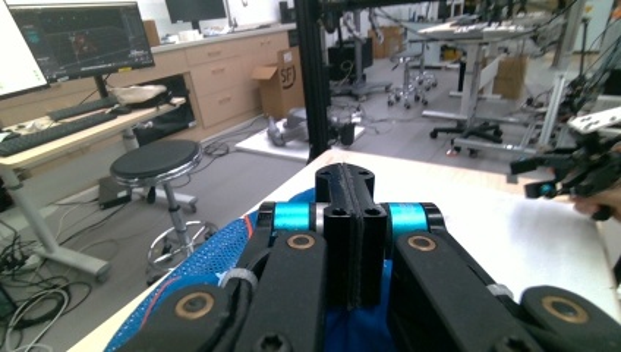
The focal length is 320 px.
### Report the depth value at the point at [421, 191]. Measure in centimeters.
~64.6 centimeters

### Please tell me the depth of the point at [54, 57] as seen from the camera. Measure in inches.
~56.9 inches

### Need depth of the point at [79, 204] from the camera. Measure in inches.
~81.6 inches

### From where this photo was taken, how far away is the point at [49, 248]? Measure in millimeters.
~1495 millimeters

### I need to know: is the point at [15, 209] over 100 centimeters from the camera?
Yes

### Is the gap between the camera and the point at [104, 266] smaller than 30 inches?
No

